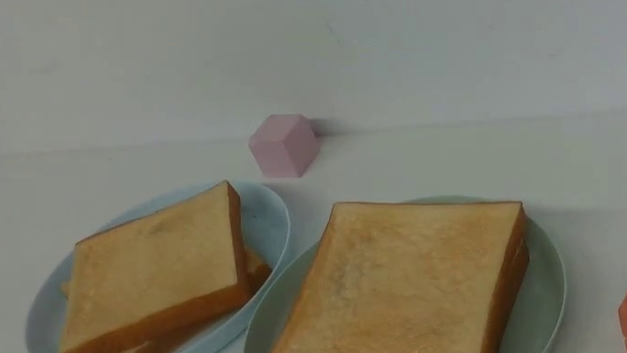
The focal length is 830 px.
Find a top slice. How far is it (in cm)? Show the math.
Location: (159, 278)
Edge pixels: (68, 307), (241, 240)
Span in pixels = sqrt((241 - 68)^2 + (307 - 240)^2) = 186 px
Physical span: about 11.6 cm
Distance = focal length * physical span / span in pixels = 830 * 11.6 / 186 = 51.8 cm
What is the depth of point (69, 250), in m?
0.659
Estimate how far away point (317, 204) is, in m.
0.606
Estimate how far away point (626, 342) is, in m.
0.405
